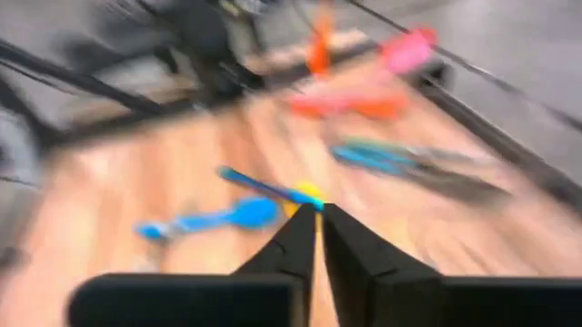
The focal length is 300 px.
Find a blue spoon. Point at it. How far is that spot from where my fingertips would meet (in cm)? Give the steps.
Where the fingertips would meet: at (320, 215), depth ≈ 10.9 cm
Blue spoon: at (253, 213), depth ≈ 40.9 cm
Ahead = object depth − fingertip depth = 40.9 − 10.9 = 30.0 cm
Right of the fingertips ≈ -6.3 cm
Down from the fingertips ≈ 4.9 cm
Total distance = √(ahead² + right² + down²) = √(30.0² + (-6.3)² + 4.9²) = 31.0 cm
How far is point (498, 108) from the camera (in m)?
0.496
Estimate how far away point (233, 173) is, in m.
0.484
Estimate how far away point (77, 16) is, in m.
1.002
